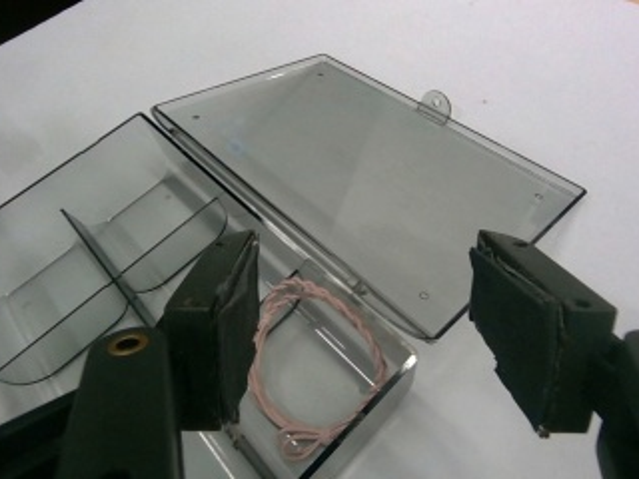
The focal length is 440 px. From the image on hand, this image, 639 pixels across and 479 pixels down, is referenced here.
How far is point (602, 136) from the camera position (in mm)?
221

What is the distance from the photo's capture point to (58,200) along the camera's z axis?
0.215 m

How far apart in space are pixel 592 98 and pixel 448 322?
0.161m

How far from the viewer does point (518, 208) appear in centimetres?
20.7

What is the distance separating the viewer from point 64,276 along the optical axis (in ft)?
0.751

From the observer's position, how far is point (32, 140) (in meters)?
0.296

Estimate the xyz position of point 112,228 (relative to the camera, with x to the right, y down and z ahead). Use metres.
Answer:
(-0.113, -0.006, 0.240)

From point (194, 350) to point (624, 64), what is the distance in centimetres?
28.9

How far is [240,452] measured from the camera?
0.168 meters

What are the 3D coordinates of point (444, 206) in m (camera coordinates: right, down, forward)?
(0.062, -0.016, 0.215)

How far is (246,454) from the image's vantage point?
16.7 centimetres

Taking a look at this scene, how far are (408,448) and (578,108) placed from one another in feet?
0.653

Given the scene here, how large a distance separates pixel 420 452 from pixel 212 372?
0.394 ft

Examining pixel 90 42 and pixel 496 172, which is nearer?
pixel 496 172

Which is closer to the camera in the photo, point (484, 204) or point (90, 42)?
point (484, 204)

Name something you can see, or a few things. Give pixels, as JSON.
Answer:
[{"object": "pink bracelet", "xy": [316, 364]}]

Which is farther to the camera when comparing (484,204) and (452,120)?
(452,120)

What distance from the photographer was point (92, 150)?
21.2cm
